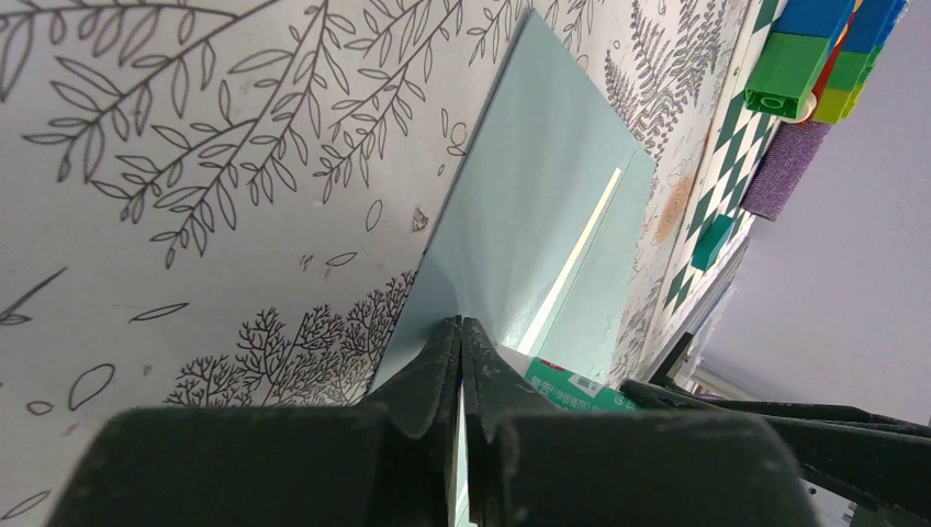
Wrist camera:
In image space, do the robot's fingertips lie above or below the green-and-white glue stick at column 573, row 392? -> above
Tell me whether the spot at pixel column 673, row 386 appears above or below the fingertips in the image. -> below
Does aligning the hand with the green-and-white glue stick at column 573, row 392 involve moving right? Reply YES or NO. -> YES
